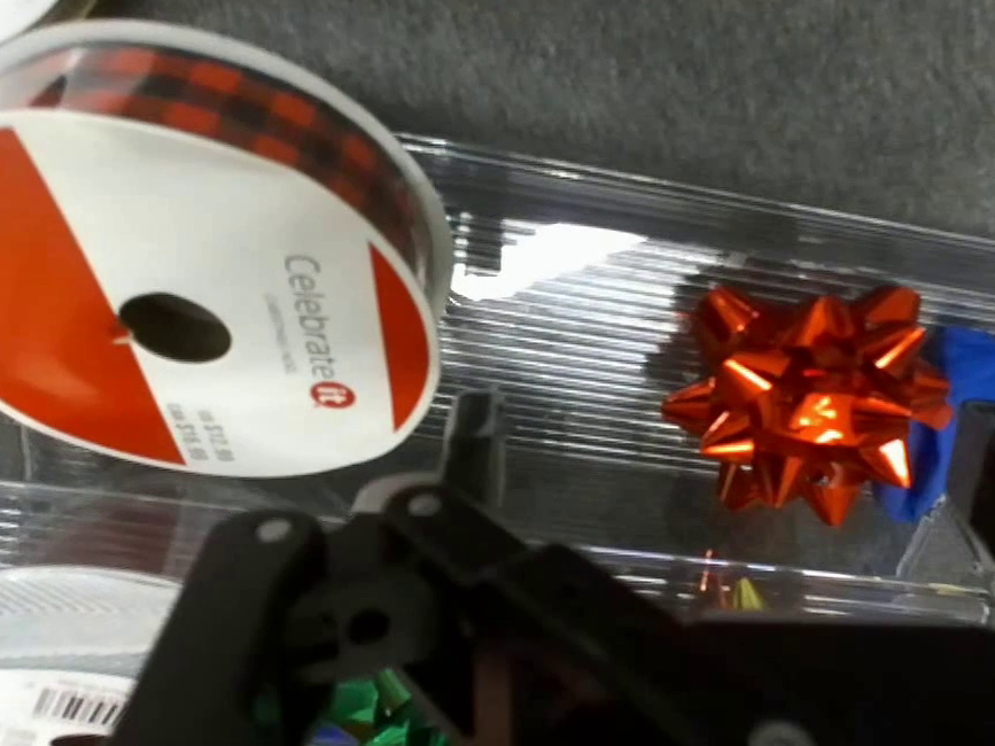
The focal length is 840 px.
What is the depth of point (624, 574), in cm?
21.7
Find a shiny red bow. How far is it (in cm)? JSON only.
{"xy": [814, 401], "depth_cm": 18.8}
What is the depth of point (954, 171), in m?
0.203
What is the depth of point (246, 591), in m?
0.096
